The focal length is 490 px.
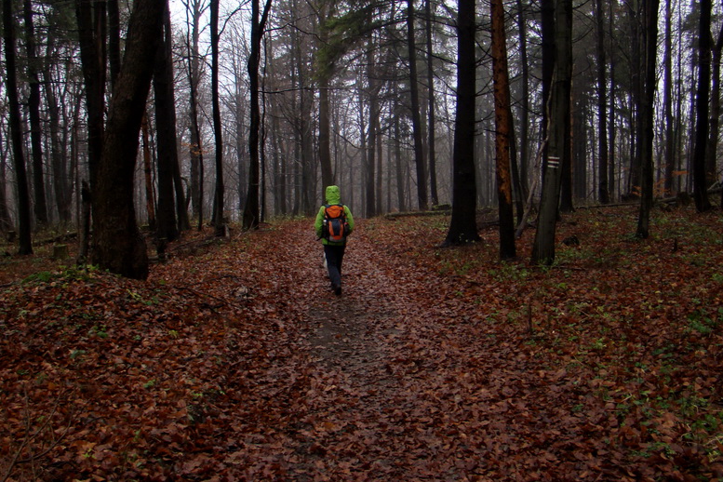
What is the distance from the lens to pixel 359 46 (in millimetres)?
20753

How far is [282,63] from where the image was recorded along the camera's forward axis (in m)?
33.3

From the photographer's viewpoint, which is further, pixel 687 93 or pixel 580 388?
pixel 687 93

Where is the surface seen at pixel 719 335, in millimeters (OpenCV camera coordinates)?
(4299, 1133, 5664)

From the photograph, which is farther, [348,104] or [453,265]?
[348,104]

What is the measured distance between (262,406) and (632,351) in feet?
14.7

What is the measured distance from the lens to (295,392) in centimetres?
593

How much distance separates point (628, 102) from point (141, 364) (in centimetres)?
3130

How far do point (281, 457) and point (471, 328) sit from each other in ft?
13.3

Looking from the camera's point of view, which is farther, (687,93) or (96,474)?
(687,93)

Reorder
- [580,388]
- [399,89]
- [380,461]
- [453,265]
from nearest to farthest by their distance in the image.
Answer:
[380,461] < [580,388] < [453,265] < [399,89]

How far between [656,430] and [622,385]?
935mm

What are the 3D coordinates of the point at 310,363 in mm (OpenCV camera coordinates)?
(-705, 1697, 6792)

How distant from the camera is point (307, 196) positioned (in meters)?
36.1

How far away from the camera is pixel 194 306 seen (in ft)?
26.1

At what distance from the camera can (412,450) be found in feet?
15.2

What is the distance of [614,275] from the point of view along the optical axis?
28.6 feet

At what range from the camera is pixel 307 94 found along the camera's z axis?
30.3 metres

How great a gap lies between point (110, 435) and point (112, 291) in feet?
11.0

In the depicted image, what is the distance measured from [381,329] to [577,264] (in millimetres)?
4530

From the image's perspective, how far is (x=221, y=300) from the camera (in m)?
8.69

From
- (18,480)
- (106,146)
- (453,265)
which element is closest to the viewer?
(18,480)

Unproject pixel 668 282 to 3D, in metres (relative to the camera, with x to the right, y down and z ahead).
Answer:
(5.08, 0.68, 7.84)
